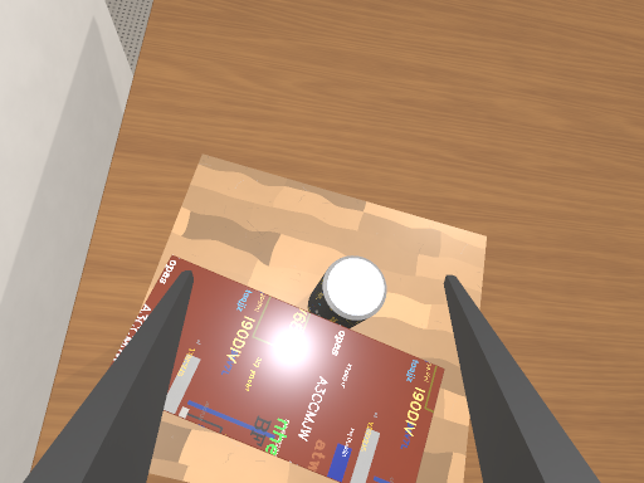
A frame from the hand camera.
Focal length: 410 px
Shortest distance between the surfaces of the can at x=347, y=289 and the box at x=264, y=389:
0.016 metres
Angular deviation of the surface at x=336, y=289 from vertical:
90°
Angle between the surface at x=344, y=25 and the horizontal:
0°
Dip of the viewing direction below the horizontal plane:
69°
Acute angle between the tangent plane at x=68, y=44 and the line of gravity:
0°
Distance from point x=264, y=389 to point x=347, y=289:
0.125 metres
